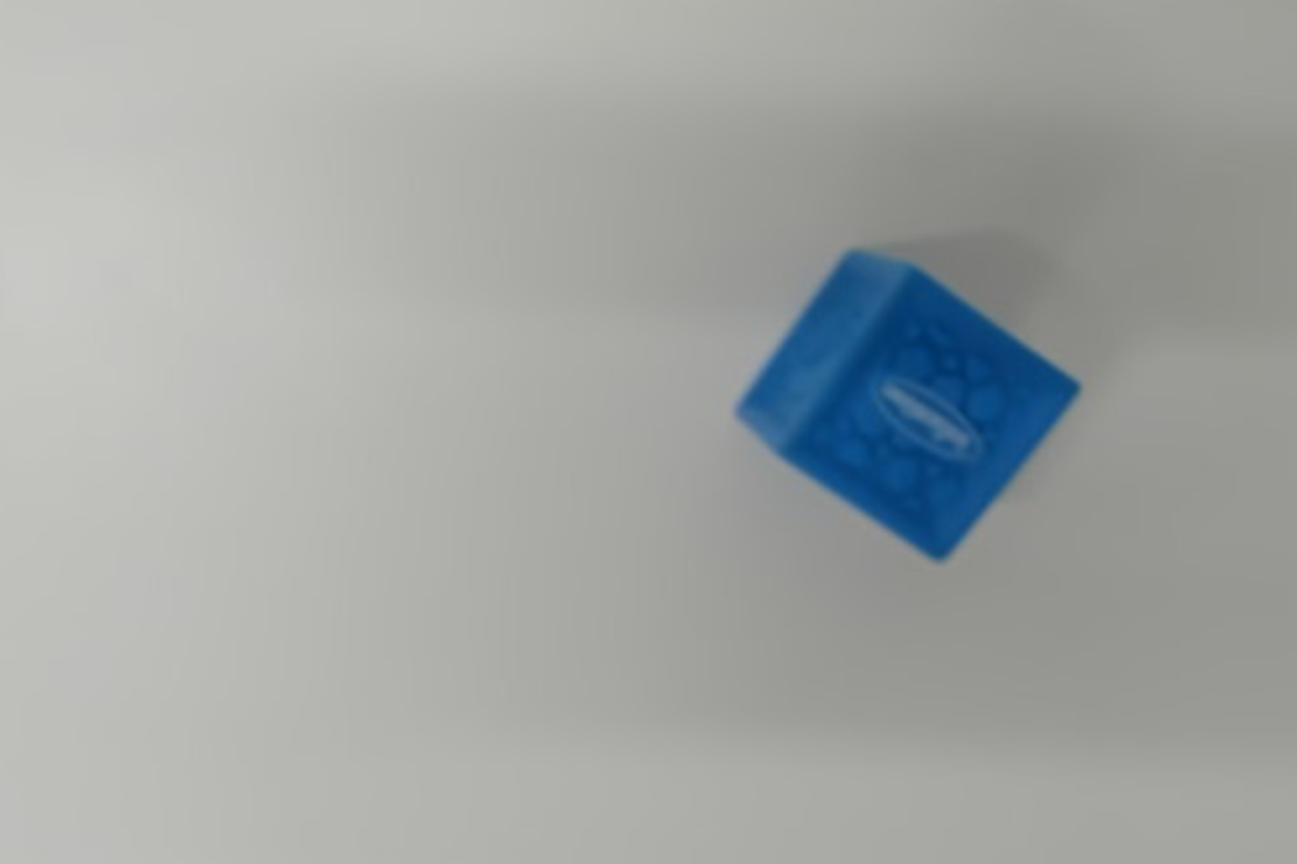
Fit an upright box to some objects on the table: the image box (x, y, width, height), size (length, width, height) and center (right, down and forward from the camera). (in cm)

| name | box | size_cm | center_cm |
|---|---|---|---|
| blue cube | [740, 252, 339, 307] | [5.8, 5.3, 5.1] | [6.2, -0.8, 36.3] |

